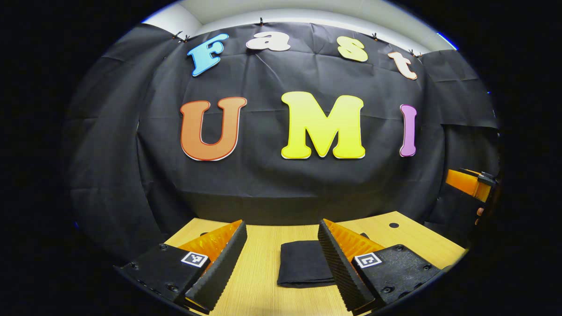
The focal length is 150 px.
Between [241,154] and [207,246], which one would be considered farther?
[241,154]

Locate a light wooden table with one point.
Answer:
(264, 277)

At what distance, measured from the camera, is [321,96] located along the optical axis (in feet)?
1.736

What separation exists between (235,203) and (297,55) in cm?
78.4

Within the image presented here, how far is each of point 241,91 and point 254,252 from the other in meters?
0.714

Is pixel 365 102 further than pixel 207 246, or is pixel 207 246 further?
pixel 365 102

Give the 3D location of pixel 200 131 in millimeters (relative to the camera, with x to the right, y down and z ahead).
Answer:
(-334, -128, 551)

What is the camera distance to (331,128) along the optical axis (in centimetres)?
52.4

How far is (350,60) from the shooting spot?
526 mm

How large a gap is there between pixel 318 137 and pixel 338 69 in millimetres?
393

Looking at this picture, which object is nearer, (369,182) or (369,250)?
(369,250)

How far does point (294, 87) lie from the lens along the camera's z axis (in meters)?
0.532

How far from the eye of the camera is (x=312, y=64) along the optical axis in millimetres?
534

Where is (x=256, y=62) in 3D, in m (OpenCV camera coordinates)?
(-0.118, -0.495, 0.547)

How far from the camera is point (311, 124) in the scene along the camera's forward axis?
1.716 feet

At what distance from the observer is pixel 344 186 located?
21.94 inches

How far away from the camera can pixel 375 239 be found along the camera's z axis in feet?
1.526

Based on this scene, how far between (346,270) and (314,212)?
1.873 feet
